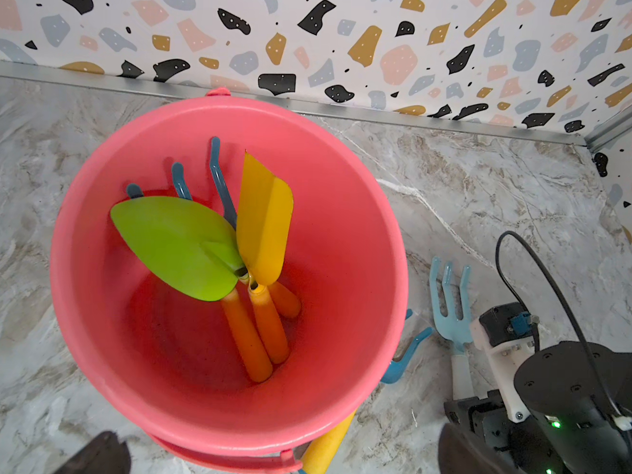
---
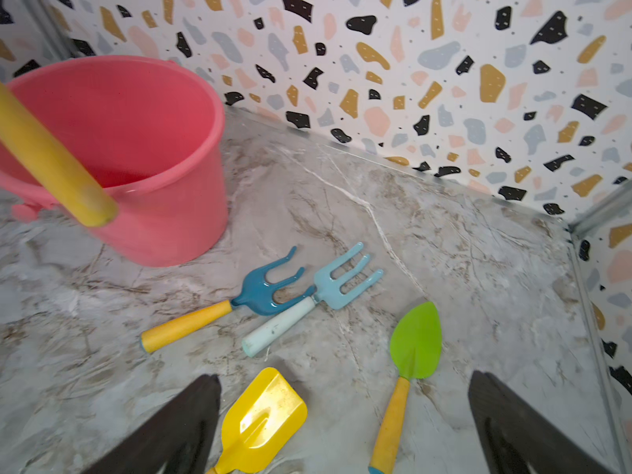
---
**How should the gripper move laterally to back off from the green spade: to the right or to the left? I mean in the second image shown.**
Left

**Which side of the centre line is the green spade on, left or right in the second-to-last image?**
Left

